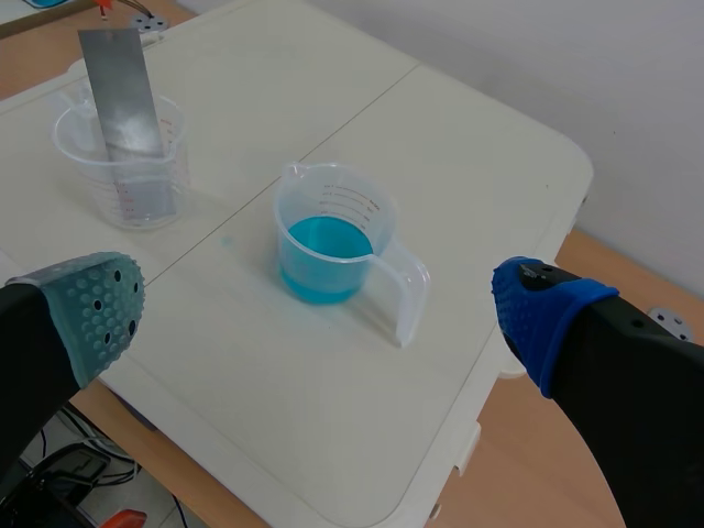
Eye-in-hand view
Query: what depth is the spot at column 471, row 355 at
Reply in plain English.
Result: The spot at column 471, row 355 sits 356 mm from the camera.
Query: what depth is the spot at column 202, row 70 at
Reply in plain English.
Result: The spot at column 202, row 70 sits 507 mm from the camera.
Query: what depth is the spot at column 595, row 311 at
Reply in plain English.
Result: The spot at column 595, row 311 sits 80 mm from the camera.
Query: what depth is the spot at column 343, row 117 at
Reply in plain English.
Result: The spot at column 343, row 117 sits 502 mm from the camera.
